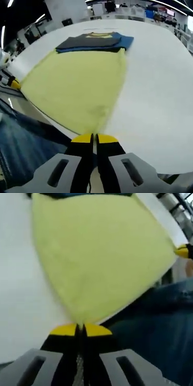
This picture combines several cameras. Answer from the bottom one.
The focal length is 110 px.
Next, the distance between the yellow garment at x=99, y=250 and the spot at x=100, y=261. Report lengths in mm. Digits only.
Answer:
17
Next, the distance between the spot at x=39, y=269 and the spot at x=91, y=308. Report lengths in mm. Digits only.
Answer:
78
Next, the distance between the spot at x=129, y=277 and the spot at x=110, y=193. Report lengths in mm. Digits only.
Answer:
235
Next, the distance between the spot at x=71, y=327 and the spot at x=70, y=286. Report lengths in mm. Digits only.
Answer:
48
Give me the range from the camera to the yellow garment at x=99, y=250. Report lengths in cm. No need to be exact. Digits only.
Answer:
15
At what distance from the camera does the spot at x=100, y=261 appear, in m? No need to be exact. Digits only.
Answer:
0.15
